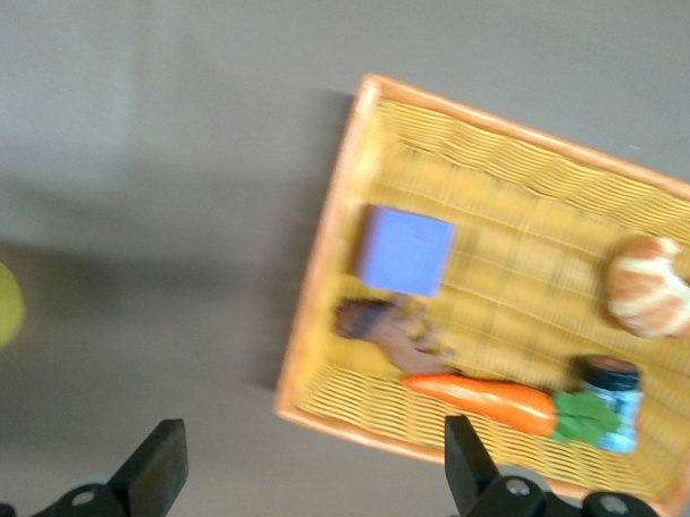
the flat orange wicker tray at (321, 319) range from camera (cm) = 37.6
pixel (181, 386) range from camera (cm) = 41.8
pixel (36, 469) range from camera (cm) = 42.1
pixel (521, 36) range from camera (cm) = 38.6
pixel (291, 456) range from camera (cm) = 43.6
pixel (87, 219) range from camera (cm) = 39.1
